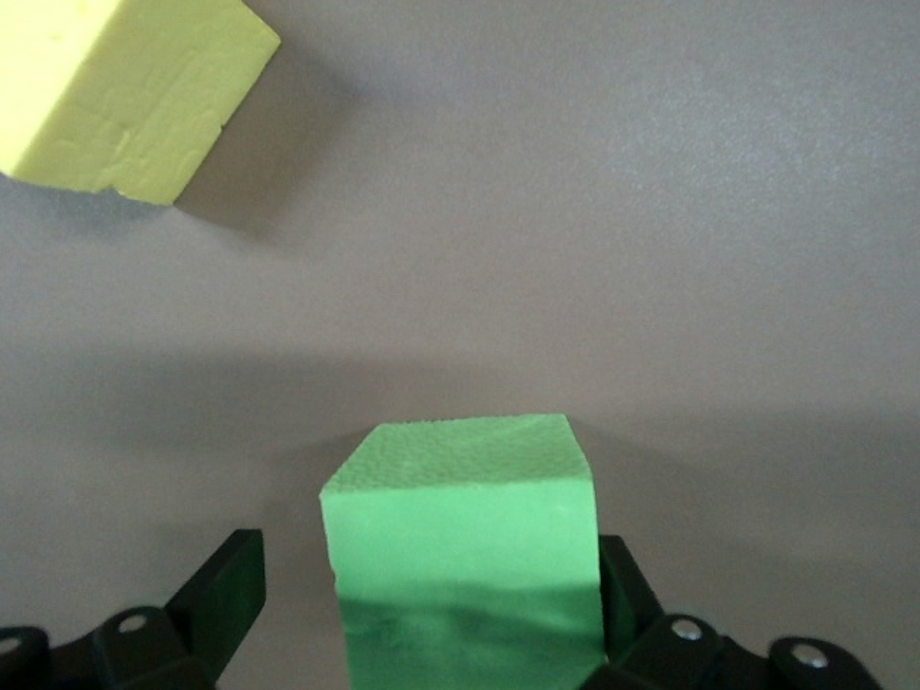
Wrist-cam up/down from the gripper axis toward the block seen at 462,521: up
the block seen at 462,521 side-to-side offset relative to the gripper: right 0.01 m
